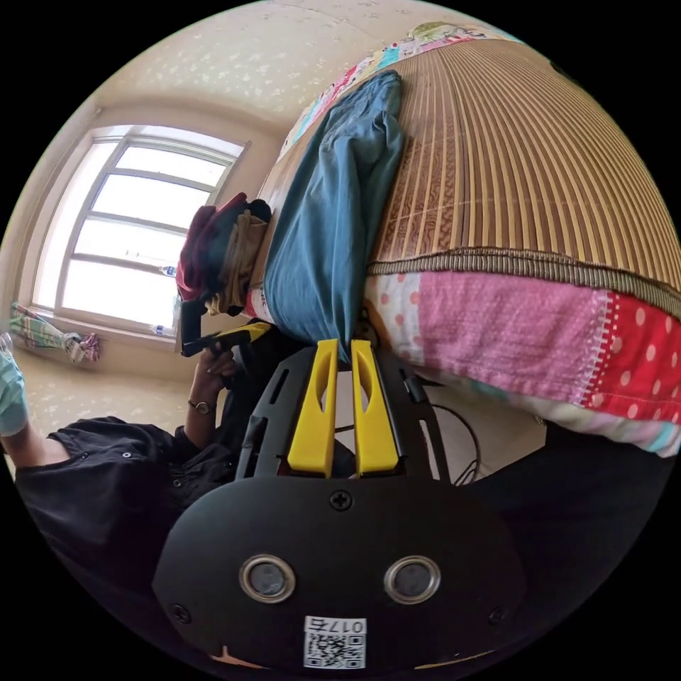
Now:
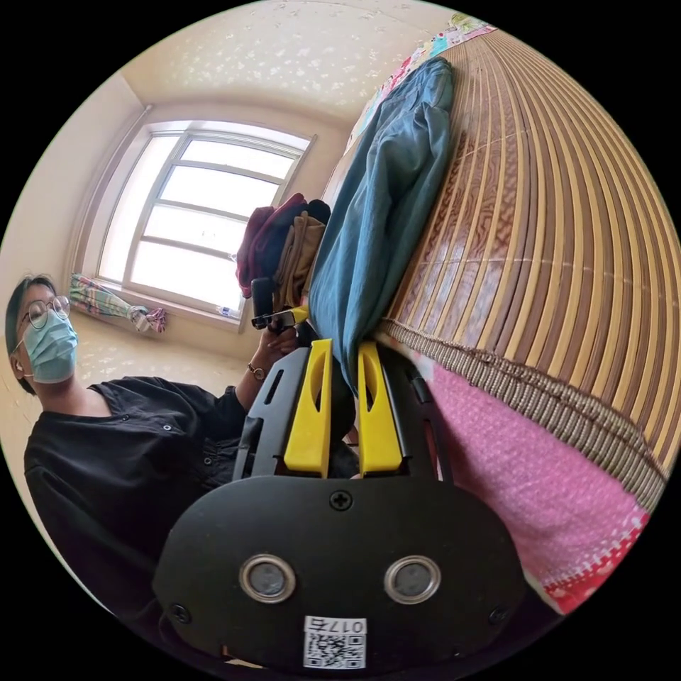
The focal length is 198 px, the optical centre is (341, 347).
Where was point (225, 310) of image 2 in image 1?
[159, 329]
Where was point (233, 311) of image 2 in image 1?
[167, 329]
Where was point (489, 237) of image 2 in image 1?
[440, 196]
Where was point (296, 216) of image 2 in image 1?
[240, 214]
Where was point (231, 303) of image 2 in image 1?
[165, 320]
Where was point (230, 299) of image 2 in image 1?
[164, 314]
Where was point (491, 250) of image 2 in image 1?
[443, 202]
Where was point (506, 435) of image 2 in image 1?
[487, 289]
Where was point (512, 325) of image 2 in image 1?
[467, 233]
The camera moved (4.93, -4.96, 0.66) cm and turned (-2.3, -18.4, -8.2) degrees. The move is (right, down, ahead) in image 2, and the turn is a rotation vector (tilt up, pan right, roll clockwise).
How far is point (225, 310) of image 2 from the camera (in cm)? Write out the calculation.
Same point in image 1: (159, 329)
Lens distortion: too large to triangulate
Depth ≈ 151.7 cm
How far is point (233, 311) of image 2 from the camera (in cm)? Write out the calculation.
Same point in image 1: (167, 329)
Lens distortion: too large to triangulate
Depth ≈ 153.3 cm
